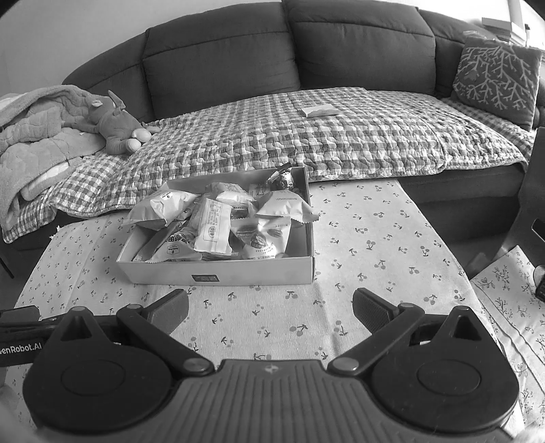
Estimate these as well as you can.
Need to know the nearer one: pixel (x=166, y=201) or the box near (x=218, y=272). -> The box near (x=218, y=272)
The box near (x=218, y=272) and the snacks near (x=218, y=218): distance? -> 62 millimetres
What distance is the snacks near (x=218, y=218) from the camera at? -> 281 millimetres
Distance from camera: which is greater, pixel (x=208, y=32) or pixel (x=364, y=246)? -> Pixel (x=208, y=32)
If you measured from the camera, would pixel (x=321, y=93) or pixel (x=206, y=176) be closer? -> Pixel (x=206, y=176)
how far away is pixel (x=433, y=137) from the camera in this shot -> 418 millimetres
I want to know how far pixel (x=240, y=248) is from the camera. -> 285 millimetres
